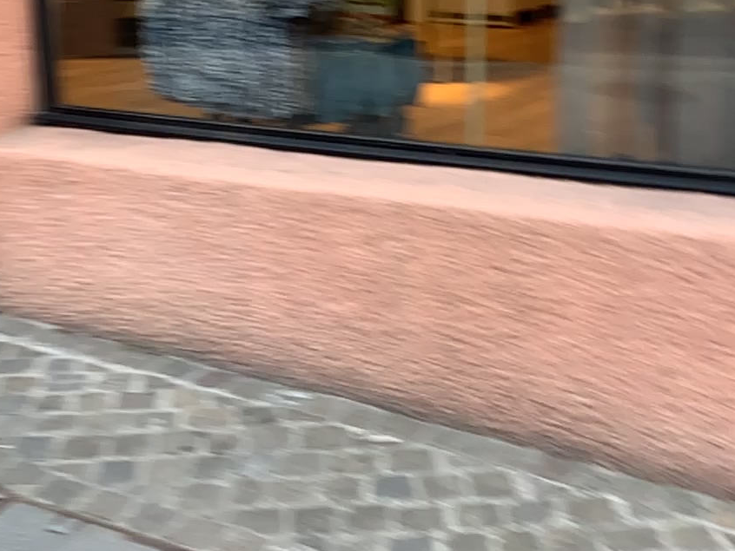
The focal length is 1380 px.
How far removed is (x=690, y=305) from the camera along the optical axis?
104 inches

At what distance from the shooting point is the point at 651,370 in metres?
2.72

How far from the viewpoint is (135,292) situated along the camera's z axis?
3.30m

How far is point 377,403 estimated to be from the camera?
3.04 m

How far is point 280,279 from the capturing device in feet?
10.1

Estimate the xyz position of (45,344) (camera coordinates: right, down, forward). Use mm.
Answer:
(-781, 168, 3355)

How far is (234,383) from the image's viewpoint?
315 cm

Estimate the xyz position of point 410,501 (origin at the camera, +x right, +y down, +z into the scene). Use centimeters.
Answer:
(8, 43, 267)

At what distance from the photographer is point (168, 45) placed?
12.1 ft

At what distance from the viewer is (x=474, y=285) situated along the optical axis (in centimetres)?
286

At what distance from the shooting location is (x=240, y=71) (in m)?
3.57
